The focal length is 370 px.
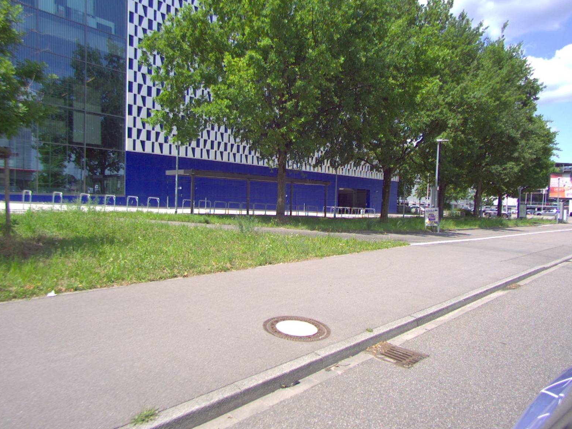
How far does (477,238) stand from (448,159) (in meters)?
16.2

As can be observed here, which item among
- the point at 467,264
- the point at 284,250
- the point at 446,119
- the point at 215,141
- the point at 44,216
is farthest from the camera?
the point at 215,141

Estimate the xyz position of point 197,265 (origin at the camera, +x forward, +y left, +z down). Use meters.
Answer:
(6.64, 1.64, 0.89)

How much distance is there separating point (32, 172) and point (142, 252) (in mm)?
18004

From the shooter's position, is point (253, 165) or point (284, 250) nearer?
point (284, 250)

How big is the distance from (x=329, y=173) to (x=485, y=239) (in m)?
27.8

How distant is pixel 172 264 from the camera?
635cm

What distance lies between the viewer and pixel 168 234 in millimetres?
9221

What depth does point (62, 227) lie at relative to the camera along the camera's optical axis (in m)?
9.07

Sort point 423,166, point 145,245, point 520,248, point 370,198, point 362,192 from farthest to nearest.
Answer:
point 362,192
point 370,198
point 423,166
point 520,248
point 145,245

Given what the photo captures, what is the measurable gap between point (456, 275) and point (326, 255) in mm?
2814

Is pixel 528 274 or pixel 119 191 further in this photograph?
pixel 119 191

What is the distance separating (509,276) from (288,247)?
4.81m

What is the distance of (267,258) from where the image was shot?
7839 millimetres

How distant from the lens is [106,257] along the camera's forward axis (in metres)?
6.51

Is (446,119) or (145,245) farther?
(446,119)

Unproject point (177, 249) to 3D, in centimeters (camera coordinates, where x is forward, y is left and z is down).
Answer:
(759, 229, 70)

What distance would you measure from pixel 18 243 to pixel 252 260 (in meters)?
4.63

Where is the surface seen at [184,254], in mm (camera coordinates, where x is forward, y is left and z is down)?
(7369, 2089, 780)

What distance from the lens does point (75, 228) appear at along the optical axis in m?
8.92

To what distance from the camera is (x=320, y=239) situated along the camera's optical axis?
11.1 metres

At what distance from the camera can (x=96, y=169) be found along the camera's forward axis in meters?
35.5

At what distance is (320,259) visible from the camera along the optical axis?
27.8 ft
